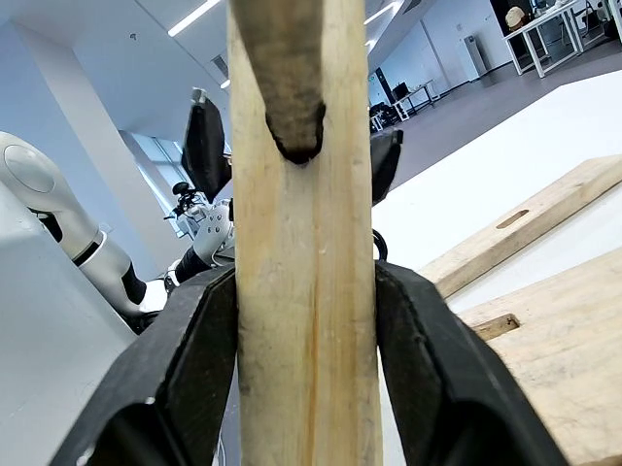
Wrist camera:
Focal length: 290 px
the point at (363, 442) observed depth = 8 centimetres
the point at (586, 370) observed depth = 13 centimetres
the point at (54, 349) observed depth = 14 centimetres
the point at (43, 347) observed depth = 13 centimetres
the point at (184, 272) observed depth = 33 centimetres
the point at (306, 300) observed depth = 8 centimetres
